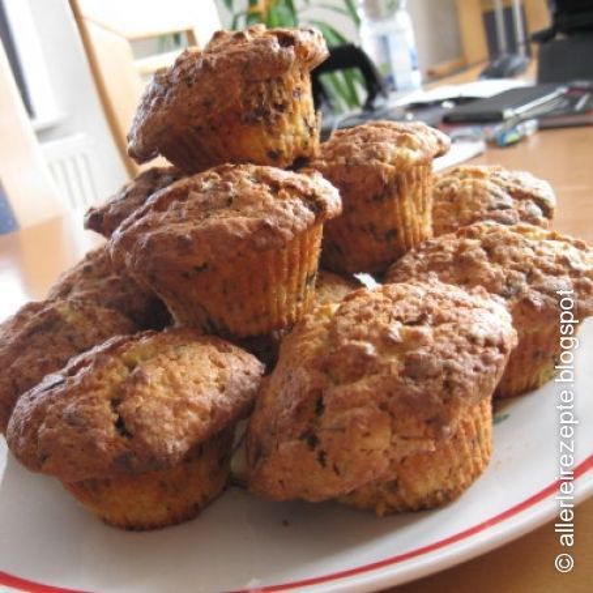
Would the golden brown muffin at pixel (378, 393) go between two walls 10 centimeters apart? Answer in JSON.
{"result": true}

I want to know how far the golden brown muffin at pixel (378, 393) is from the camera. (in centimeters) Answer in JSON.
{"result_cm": 32.3}

